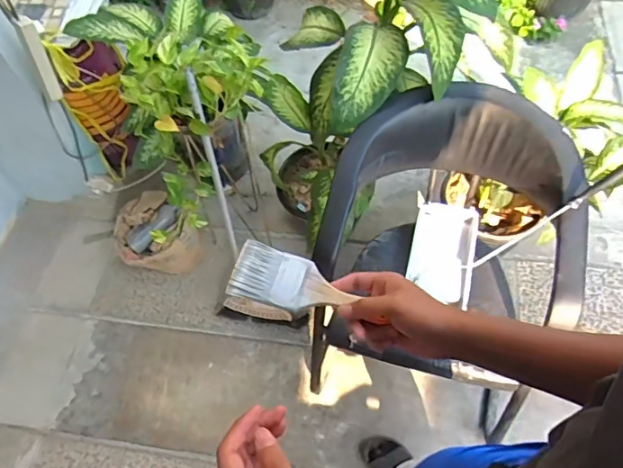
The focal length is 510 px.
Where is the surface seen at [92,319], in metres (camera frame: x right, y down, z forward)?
(-0.802, 0.311, 1.848)

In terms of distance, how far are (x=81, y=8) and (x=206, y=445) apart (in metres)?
1.471

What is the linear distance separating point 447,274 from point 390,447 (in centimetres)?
56.1

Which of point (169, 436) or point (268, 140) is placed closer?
point (169, 436)

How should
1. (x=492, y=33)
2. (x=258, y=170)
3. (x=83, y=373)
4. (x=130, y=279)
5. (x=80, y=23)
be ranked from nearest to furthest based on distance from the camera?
1. (x=492, y=33)
2. (x=80, y=23)
3. (x=83, y=373)
4. (x=130, y=279)
5. (x=258, y=170)

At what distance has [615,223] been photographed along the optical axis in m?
1.958

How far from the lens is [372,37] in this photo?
124.3 cm

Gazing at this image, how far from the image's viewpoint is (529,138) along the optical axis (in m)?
1.197

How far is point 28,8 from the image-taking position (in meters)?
1.688

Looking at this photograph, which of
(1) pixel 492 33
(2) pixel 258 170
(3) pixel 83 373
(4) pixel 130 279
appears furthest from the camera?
(2) pixel 258 170

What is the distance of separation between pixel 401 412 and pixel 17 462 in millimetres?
1225

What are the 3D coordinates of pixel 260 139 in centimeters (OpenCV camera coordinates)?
(-23.7, -44.3, 235.4)

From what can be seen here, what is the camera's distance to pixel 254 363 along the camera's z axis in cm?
171.1

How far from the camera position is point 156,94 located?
1279 millimetres

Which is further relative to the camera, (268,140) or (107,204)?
(268,140)

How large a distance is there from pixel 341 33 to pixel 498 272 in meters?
0.822

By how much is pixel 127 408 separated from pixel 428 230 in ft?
3.710

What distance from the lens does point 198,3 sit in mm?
1764

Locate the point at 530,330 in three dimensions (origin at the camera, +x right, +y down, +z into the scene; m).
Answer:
(0.224, 0.099, 0.515)

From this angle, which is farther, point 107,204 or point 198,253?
point 107,204

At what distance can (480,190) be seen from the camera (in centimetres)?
164.8

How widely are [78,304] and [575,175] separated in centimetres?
168.7

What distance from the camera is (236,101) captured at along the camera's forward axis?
4.473 ft
